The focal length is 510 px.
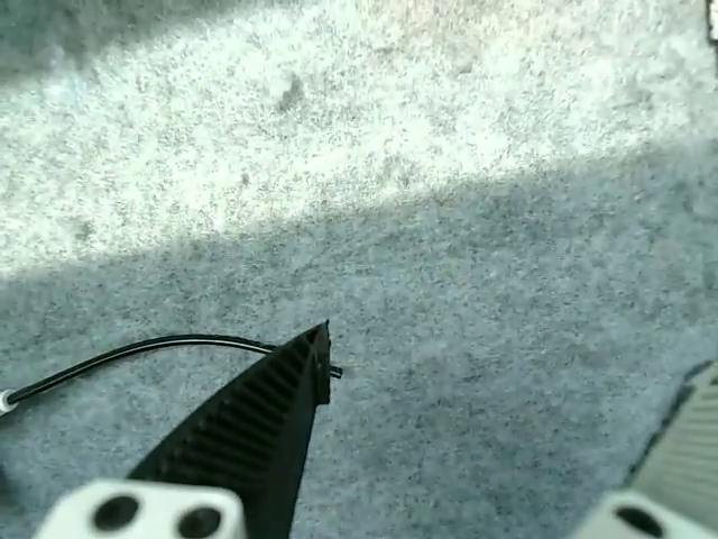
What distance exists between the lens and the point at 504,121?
0.156 metres

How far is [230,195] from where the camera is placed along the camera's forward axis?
0.168 metres

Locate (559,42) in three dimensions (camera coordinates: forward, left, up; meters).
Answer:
(0.147, -0.058, 0.066)

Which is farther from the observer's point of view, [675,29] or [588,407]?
[588,407]

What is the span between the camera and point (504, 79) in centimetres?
15.1

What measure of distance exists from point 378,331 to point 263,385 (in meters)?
0.085

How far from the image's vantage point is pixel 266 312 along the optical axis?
0.185m

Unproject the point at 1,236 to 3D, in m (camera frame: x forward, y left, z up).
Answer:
(0.175, 0.123, 0.012)

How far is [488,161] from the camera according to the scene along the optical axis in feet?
0.528

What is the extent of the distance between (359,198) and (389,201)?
0.010 metres

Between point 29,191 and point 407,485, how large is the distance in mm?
183

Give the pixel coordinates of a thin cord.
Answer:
(145, 346)

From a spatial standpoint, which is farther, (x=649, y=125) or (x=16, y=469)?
(x=16, y=469)

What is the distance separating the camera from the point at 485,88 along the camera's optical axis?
0.152 m

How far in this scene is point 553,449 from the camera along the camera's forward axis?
0.684 ft

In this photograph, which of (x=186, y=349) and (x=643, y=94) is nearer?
(x=643, y=94)

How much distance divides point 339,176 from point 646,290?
0.113 meters

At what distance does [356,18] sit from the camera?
146mm
